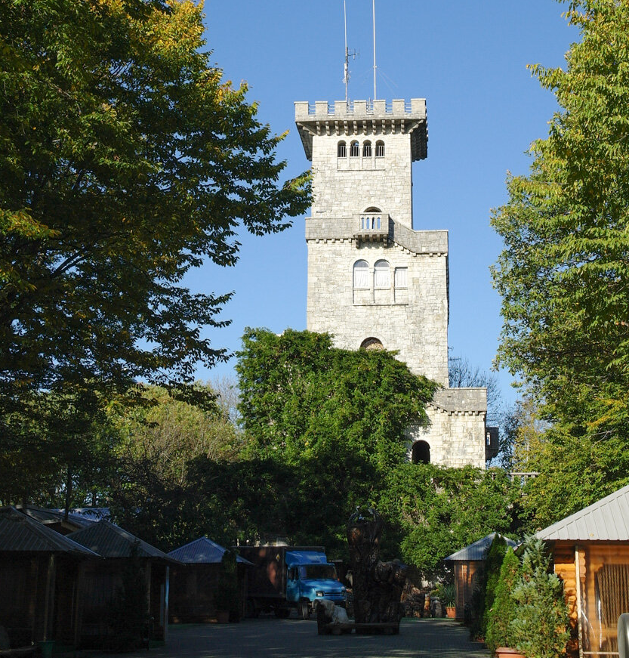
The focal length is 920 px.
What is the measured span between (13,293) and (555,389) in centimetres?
1686

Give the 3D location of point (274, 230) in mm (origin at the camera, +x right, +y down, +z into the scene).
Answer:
(-791, -1945, 18094)

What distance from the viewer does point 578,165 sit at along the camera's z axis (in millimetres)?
13455

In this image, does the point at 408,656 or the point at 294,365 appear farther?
the point at 294,365

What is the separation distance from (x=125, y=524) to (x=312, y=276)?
16.2 m

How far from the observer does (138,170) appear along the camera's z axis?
46.7ft

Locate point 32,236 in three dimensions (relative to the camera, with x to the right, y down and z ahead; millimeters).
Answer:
(-3437, -1124, 11201)

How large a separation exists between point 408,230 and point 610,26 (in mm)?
35065

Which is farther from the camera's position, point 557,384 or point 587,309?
point 557,384

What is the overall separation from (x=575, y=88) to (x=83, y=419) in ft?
48.8

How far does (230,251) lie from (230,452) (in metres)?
36.4

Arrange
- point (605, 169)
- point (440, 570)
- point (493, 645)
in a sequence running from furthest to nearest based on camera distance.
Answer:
point (440, 570) → point (493, 645) → point (605, 169)

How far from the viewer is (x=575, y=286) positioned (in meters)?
18.1

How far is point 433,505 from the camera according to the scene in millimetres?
41049

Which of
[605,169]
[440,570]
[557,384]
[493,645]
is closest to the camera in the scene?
[605,169]

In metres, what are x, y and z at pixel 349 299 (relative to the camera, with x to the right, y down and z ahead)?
(1.81, -1.54, 47.54)

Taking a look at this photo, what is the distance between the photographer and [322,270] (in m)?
48.0

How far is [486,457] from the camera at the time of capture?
5137 centimetres

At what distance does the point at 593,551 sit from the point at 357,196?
38294 millimetres

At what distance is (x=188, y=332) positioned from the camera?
19.3m

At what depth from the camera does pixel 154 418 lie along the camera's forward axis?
53.2 metres

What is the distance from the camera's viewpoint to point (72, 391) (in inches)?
784

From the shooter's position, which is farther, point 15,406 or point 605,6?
point 15,406
